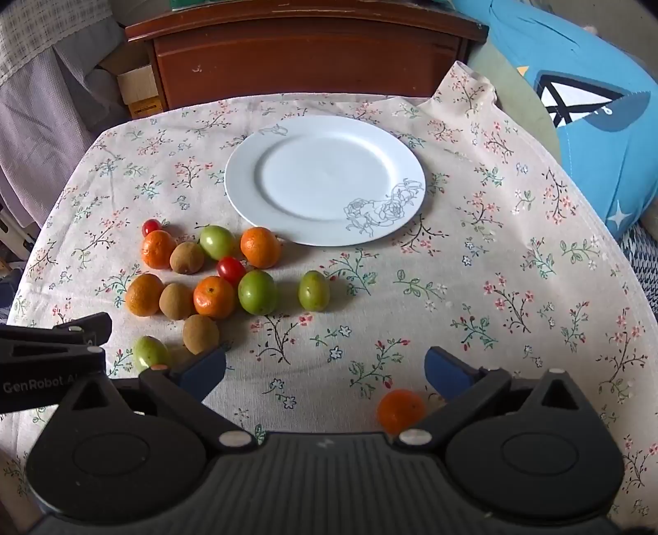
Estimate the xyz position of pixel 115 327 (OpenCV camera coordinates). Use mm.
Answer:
(-174, 42, 208)

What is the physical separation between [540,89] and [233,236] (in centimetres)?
33.7

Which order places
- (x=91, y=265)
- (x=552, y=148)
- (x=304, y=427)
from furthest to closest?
(x=91, y=265) > (x=552, y=148) > (x=304, y=427)

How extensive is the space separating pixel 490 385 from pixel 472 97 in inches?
15.61

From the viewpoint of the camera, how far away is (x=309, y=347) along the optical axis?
0.210m

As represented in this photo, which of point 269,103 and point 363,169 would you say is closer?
point 363,169

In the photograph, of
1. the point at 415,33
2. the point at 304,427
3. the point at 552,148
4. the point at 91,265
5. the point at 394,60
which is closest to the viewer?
the point at 304,427

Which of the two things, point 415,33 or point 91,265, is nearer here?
point 91,265

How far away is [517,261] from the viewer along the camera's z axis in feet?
0.844

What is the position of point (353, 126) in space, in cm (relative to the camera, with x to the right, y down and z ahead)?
(3.4, -18.2, 33.9)

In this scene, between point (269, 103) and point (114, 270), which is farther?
point (269, 103)

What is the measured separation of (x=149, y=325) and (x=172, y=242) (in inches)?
2.82

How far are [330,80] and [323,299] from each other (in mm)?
333

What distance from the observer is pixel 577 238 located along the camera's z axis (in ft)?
0.677

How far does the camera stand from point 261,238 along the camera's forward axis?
22.5cm

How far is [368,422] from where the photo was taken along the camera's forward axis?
0.183 meters

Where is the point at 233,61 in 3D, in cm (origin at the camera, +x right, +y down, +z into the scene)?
(-12.6, -29.4, 32.8)

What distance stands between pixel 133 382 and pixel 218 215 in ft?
0.727

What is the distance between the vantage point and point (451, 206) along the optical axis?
0.962ft

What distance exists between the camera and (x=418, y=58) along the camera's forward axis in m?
0.336

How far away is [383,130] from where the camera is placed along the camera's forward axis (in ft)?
1.097

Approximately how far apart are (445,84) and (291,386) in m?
0.411

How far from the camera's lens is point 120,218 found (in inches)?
10.66
